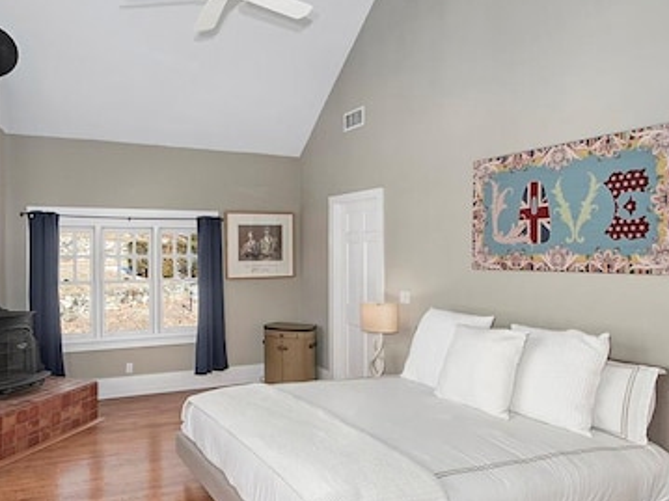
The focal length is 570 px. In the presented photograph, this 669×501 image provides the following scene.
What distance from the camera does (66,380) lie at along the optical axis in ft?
15.6

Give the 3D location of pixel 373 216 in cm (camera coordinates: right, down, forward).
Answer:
(34, -31, 561)

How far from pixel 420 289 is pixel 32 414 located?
10.7ft

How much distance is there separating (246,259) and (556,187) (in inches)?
140

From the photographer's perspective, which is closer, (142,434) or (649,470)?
(649,470)

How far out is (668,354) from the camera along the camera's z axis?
10.9ft

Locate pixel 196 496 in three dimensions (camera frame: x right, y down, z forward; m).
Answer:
(-0.85, 1.51, 3.34)

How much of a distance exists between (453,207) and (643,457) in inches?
87.9

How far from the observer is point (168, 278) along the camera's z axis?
240 inches

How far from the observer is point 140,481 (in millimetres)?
3515

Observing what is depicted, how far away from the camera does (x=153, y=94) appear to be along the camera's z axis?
5452 millimetres

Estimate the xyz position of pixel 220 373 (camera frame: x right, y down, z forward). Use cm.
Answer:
(-129, 139, 626)

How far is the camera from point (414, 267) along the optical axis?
16.4 ft

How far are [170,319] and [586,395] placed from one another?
426 centimetres

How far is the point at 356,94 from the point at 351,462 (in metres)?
4.17

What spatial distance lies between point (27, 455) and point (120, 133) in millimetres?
3267

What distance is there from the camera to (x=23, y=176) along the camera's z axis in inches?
207

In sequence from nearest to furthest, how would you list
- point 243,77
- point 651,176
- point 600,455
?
point 600,455, point 651,176, point 243,77

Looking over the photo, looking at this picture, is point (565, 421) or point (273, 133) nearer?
point (565, 421)

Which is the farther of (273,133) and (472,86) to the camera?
(273,133)

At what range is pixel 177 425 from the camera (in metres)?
4.74

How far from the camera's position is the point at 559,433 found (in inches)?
121

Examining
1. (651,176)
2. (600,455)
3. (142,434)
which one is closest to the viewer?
(600,455)
